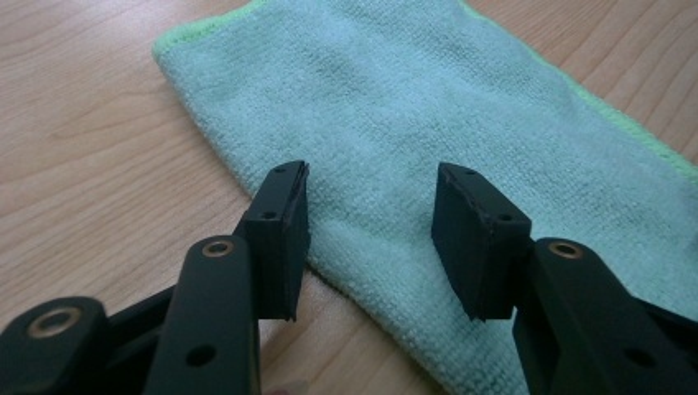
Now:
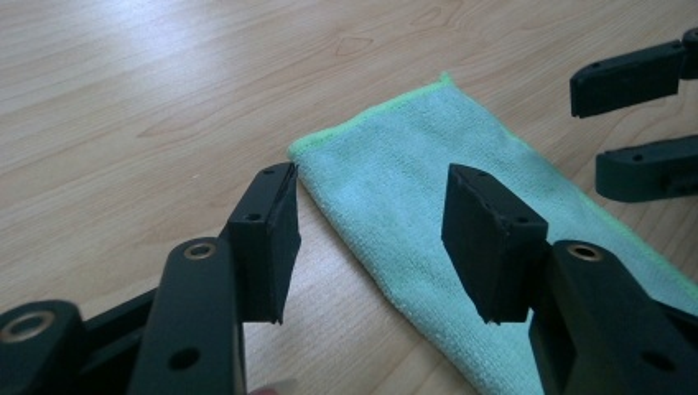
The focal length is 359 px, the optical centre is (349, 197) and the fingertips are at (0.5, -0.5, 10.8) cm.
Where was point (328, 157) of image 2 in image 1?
[209, 56]
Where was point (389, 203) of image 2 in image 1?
[293, 114]
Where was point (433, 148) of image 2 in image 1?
[363, 38]
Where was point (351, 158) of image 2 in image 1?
[244, 58]
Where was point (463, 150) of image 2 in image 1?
[405, 36]
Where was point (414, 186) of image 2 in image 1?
[333, 89]
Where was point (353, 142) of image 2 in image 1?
[245, 34]
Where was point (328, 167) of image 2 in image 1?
[207, 69]
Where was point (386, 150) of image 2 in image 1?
[294, 44]
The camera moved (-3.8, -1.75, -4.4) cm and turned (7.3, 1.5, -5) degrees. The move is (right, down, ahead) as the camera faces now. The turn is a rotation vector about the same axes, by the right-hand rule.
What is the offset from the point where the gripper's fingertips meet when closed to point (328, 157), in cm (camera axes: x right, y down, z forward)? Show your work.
Same point in image 1: (209, 56)
Lens distortion: small
Without the rotation = (209, 56) rotated by (-7.3, -1.5, 5) degrees = (215, 94)
Disparity in x = 215 - 328 = -113 px
Pixels from centre = 215 - 349 = -134 px
Depth = (focal length * move right - pixels from centre * move ahead) / disparity = (359 * (-3.8) - (-134) * (-4.4)) / (-113) = (-1364.2 - 589.6) / (-113) = -1953.8 / (-113) = 17.3 cm
Right of the camera = (x - centre x) * depth / focal length = (328 - 349) * 17.3 / 359 = -1.0 cm
Down from the camera = (y - centre y) * depth / focal length = (157 - 197) * 17.3 / 359 = -1.9 cm
From the fingertips = (right, down, depth) - fingertips = (-1.0, -1.9, 17.3) - (0.5, -0.5, 10.8) = (-1.5, -1.4, 6.5) cm
Would closing now pinch that exact spot? no
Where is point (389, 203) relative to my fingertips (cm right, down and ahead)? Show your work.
Same point in image 1: (293, 114)
Lens distortion: small
Without the rotation = (293, 114) rotated by (-7.3, -1.5, 5) degrees = (290, 156)
Disparity in x = 290 - 389 = -99 px
Pixels from centre = 290 - 349 = -59 px
Depth = (focal length * move right - pixels from centre * move ahead) / disparity = (359 * (-3.8) - (-59) * (-4.4)) / (-99) = (-1364.2 - 259.6) / (-99) = -1623.8 / (-99) = 16.4 cm
Right of the camera = (x - centre x) * depth / focal length = (389 - 349) * 16.4 / 359 = 1.8 cm
Down from the camera = (y - centre y) * depth / focal length = (203 - 197) * 16.4 / 359 = 0.3 cm
From the fingertips = (right, down, depth) - fingertips = (1.8, 0.3, 16.4) - (0.5, -0.5, 10.8) = (1.3, 0.8, 5.6) cm
Would closing now pinch that exact spot? no
